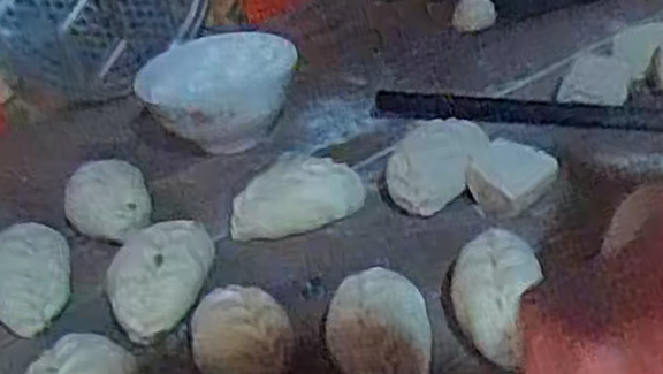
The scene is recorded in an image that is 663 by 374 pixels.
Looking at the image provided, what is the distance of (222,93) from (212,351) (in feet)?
1.14

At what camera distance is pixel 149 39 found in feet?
3.36

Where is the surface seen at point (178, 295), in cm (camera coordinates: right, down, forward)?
(-11.0, 7.8, 65.2)

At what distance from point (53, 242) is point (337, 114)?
309 mm

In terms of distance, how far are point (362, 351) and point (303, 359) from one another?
3.8cm

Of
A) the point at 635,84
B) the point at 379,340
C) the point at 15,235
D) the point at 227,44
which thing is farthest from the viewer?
the point at 227,44

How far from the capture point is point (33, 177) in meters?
1.01

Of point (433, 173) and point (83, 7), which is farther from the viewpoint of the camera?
point (83, 7)

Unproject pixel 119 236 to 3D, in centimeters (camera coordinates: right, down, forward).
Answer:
(-18.1, 4.2, 77.0)

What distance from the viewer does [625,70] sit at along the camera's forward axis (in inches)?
32.95

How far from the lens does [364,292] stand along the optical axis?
23.67 inches

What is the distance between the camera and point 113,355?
0.61 m

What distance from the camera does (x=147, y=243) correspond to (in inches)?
26.72

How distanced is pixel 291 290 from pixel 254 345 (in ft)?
0.45

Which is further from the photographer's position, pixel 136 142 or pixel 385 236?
pixel 136 142

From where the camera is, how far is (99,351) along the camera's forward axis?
1.991 feet

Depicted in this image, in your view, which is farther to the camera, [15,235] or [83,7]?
[83,7]

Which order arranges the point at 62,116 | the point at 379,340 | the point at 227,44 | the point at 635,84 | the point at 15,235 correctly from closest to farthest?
the point at 379,340, the point at 15,235, the point at 635,84, the point at 227,44, the point at 62,116

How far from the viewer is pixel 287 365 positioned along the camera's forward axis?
0.57 m

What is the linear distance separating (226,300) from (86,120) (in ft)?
1.60

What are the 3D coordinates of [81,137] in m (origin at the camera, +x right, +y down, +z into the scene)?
(-0.286, -0.056, 1.035)

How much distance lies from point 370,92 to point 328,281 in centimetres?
29.4

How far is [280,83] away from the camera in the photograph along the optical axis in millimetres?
879
